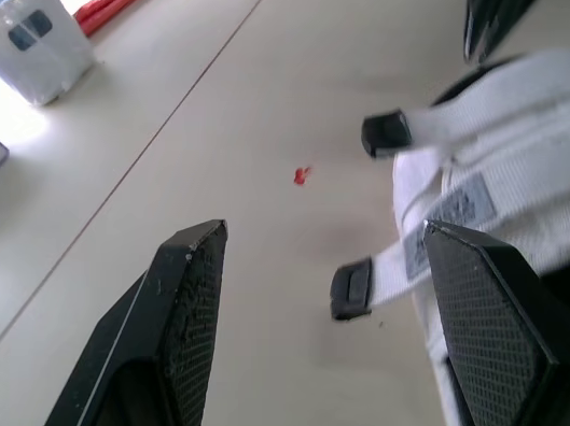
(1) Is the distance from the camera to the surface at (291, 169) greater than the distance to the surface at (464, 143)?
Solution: Yes
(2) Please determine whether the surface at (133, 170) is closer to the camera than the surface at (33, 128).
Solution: Yes
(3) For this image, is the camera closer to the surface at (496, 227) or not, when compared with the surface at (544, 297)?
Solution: No
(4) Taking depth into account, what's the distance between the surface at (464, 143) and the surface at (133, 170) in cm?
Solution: Approx. 24.1 cm
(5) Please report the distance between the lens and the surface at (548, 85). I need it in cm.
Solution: Approx. 13.8 cm
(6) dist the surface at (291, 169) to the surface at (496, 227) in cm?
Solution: Approx. 15.8 cm
